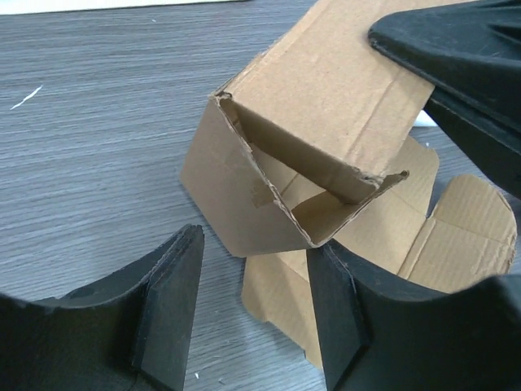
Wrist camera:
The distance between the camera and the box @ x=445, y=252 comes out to 230 mm.
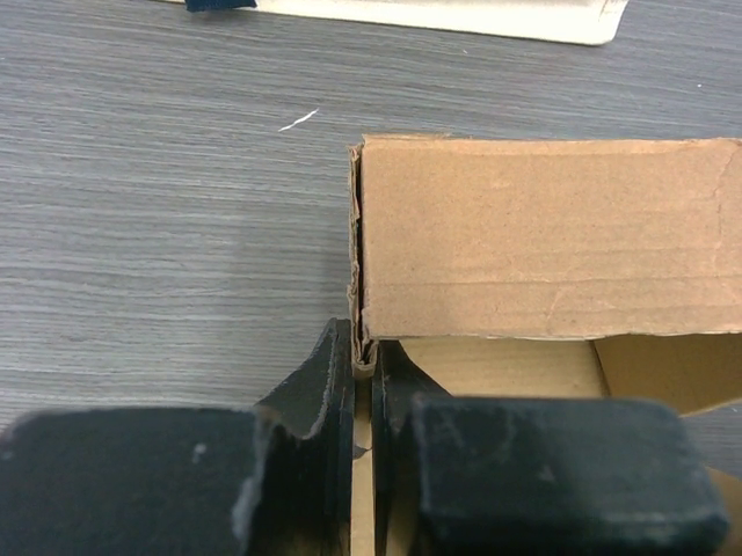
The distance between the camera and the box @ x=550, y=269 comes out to 98 mm.
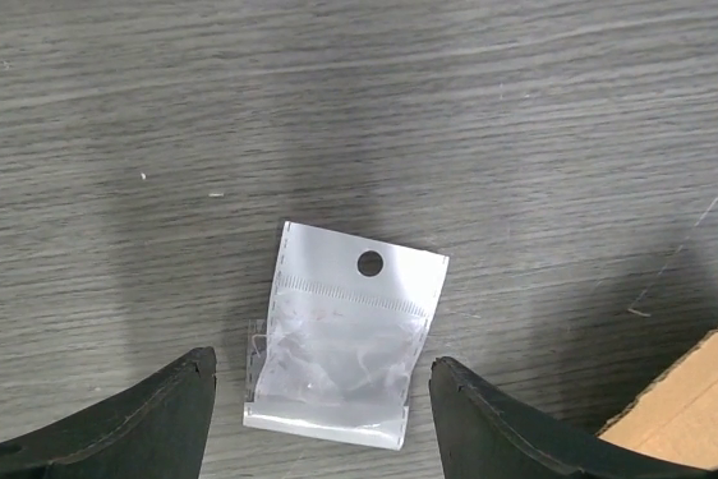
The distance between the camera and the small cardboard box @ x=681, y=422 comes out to 171 mm.
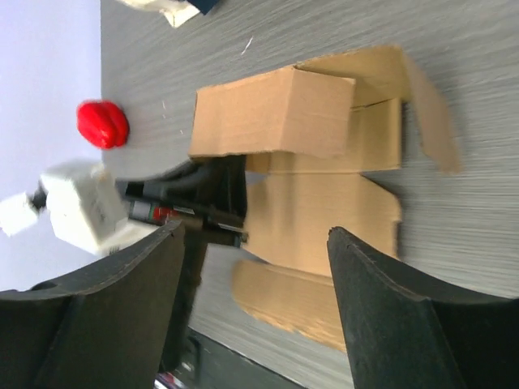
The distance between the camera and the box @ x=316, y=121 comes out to 207 mm.
